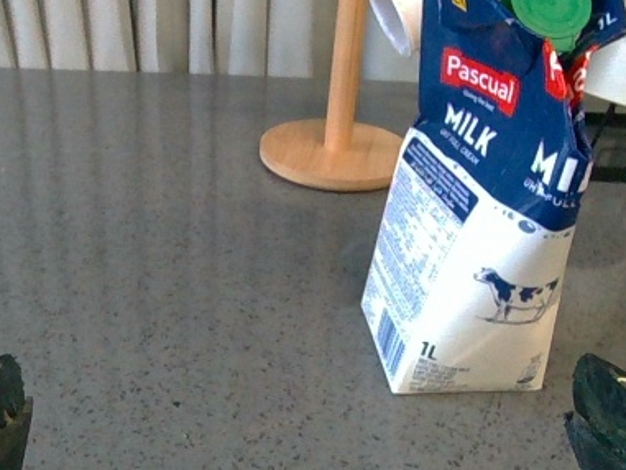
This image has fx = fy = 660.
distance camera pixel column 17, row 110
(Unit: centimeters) Pixel column 17, row 110 sits about 60cm away.
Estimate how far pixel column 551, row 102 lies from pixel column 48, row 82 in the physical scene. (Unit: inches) Somewhere around 23in.
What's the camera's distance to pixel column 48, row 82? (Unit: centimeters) That's 68cm.
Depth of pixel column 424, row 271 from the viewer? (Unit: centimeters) Approximately 30cm.
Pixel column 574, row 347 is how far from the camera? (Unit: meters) 0.37m.
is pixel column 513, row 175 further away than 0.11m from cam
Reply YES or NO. YES
